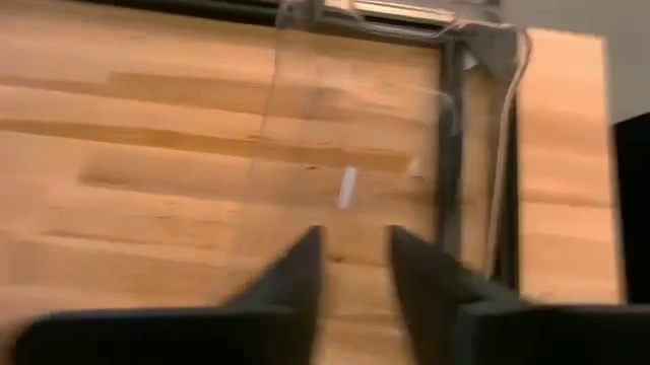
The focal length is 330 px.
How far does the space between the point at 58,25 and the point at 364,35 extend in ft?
1.015

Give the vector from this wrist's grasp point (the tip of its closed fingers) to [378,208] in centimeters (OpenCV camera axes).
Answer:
(3.4, 0.4, 20.8)

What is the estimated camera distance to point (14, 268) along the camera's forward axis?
0.940 ft

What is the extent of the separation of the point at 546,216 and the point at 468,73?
0.160 m

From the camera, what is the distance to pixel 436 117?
33.8cm

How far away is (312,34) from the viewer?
34.5 centimetres

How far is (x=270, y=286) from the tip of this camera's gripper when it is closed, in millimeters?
48

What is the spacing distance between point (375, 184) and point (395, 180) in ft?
0.067

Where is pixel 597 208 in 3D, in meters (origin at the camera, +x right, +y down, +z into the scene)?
(0.266, 0.024, 0.326)

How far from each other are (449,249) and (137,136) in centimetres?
31.4

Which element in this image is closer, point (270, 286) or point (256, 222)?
point (270, 286)

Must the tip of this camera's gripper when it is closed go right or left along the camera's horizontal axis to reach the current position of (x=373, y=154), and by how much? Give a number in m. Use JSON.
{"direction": "right", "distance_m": 0.031}

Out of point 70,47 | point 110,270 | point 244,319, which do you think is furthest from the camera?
point 70,47

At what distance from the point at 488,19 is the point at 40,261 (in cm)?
48.7

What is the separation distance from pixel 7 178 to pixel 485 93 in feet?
1.511

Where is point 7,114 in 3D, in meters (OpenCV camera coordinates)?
(-0.307, -0.067, 0.310)

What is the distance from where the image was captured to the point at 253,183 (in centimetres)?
31.4

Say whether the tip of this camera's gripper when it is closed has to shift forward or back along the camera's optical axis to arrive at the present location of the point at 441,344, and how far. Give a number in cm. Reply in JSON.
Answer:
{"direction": "back", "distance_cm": 4.0}

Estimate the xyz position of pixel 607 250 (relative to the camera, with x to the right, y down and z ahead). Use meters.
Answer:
(0.270, 0.065, 0.319)

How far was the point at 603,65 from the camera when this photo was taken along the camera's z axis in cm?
35.9

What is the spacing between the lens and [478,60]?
33.3 cm

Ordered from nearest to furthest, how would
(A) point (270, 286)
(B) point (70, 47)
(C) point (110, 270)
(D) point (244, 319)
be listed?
1. (D) point (244, 319)
2. (A) point (270, 286)
3. (C) point (110, 270)
4. (B) point (70, 47)

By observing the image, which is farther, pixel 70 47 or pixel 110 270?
pixel 70 47

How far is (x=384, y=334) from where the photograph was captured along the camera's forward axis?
0.297 m

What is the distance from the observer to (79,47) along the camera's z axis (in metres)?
0.326

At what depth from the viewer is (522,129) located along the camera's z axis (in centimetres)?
32.5

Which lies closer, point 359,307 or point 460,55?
point 359,307
